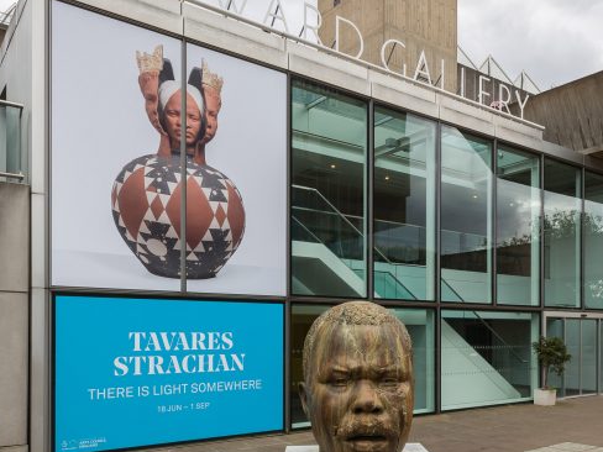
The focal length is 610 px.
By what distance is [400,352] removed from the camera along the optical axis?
7.98m

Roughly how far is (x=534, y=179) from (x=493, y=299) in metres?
4.00

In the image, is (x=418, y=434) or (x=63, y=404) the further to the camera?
(x=418, y=434)

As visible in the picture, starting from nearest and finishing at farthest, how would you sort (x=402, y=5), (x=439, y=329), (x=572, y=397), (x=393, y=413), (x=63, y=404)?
(x=393, y=413) < (x=63, y=404) < (x=439, y=329) < (x=572, y=397) < (x=402, y=5)

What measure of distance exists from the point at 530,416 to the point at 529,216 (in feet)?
18.8

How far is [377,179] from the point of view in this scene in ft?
46.0

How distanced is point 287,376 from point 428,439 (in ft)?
9.68

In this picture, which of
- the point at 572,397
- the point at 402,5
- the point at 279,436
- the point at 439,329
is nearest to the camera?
the point at 279,436

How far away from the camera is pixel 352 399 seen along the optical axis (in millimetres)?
7696

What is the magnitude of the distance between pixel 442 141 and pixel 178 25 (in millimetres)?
7148

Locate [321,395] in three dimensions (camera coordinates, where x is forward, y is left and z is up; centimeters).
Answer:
(792, -28, -220)

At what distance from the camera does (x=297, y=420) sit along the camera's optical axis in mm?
12225

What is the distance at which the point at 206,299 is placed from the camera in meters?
11.3

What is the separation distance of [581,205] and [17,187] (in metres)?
15.6

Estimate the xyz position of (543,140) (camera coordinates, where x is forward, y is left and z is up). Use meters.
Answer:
(17.91, -7.35, 2.61)

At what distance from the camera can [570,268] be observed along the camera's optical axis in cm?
1803

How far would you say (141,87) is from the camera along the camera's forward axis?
11009mm

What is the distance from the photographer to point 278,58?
12586 millimetres

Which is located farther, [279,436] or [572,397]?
[572,397]

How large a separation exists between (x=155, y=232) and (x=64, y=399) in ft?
9.78

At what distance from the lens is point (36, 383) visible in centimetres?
969

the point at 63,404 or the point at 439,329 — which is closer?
the point at 63,404

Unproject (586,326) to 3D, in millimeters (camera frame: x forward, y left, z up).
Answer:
(18275, -8875, -3139)
